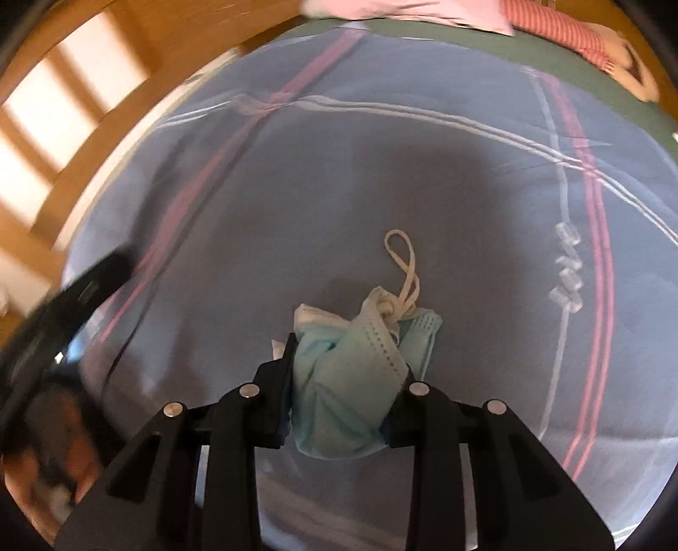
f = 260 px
Query: What depth does the camera see the crumpled blue face mask at <356, 373> at?
(1) 170 millimeters (2) 357 millimeters (3) 81 millimeters (4) 38 millimeters
Result: 3
Query: What depth does the camera see the blanket at <297, 204> at?
(1) 177 millimeters (2) 350 millimeters
Result: 1
Query: What depth does the camera see pixel <451, 262> at?
(1) 89 millimeters (2) 138 millimeters
Result: 2
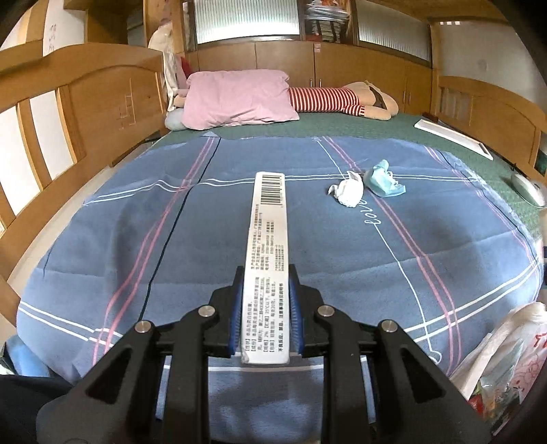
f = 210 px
Query: What depth does the camera see pixel <128, 203> at?
(1) 156 millimeters (2) 333 millimeters (3) 712 millimeters (4) 73 millimeters
Result: 2
Query: What depth does the camera see the striped doll at <342, 99> at?
(1) 911 millimeters (2) 1633 millimeters (3) 508 millimeters (4) 283 millimeters
Result: 1
Query: What depth does the camera see the blue blanket at <137, 239> at?
(1) 265 millimeters (2) 469 millimeters
Result: 1
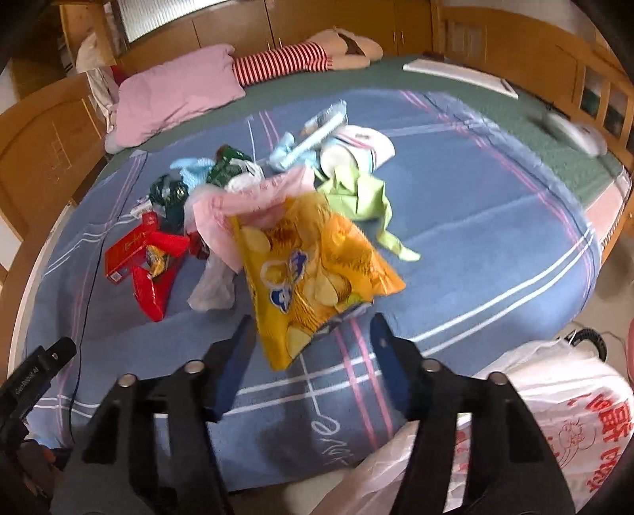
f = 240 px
Query: What depth does the camera see pixel <454, 168> at?
(1) 275 millimeters (2) 136 millimeters
Result: 1
Query: What depth does the camera see pixel <172, 185> at?
(1) 263 millimeters (2) 504 millimeters (3) 138 millimeters
Result: 1
Query: What depth does the camera see the yellow chip bag at <312, 273> at?
(1) 83 millimeters (2) 49 millimeters (3) 140 millimeters (4) 237 millimeters
Result: 3
